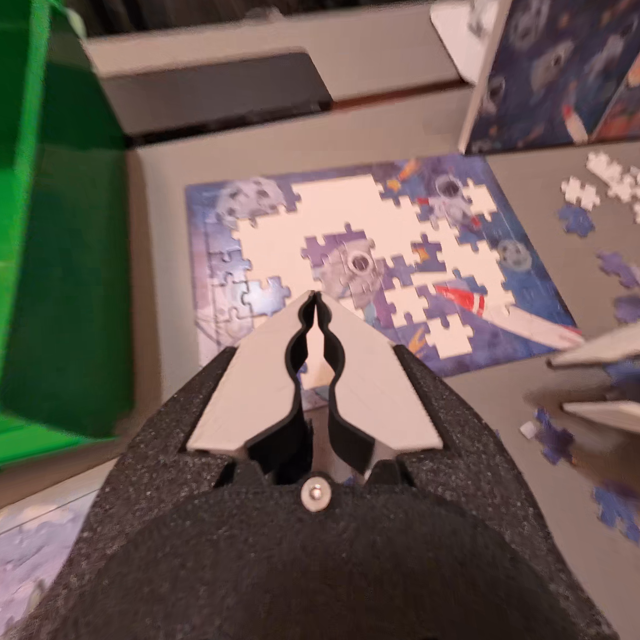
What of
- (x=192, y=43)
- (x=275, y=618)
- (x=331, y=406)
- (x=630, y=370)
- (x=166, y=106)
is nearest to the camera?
(x=275, y=618)

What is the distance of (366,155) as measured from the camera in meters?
0.272

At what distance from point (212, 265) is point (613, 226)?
0.378 m

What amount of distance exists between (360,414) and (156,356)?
17.8cm

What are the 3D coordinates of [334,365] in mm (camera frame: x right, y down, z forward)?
(6, 19, 111)

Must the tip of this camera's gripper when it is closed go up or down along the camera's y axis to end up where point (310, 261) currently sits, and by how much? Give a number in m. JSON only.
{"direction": "up", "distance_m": 0.035}

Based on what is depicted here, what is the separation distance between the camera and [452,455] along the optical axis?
0.204 feet

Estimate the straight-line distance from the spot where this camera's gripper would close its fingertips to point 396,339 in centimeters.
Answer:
8.8

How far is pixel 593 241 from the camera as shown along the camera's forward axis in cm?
25.2

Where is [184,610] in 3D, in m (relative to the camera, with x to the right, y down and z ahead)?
(-0.019, 0.042, 0.038)

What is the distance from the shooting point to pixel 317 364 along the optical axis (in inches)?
7.85

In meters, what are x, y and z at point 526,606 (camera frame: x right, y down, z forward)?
(0.030, 0.042, 0.039)

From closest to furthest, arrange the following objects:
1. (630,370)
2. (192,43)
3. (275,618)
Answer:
1. (275,618)
2. (630,370)
3. (192,43)

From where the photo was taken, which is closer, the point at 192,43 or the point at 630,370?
the point at 630,370

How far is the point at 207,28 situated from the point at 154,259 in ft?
1.055

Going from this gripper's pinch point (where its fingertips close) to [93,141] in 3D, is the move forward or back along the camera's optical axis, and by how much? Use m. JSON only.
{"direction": "forward", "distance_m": 0.036}

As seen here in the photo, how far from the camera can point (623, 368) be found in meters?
0.212

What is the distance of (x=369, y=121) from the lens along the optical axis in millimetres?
289

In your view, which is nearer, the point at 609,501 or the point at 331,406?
the point at 331,406

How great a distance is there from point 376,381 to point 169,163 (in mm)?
287

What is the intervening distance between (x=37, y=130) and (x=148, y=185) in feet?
0.393

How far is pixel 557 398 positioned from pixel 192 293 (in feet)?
0.951

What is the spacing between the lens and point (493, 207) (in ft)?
0.850

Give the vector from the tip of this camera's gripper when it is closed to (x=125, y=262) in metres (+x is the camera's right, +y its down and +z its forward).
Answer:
(-0.151, -0.030, 0.055)

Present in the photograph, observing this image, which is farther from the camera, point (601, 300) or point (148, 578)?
point (601, 300)

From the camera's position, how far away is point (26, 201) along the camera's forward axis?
0.375ft

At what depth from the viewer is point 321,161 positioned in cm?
26.6
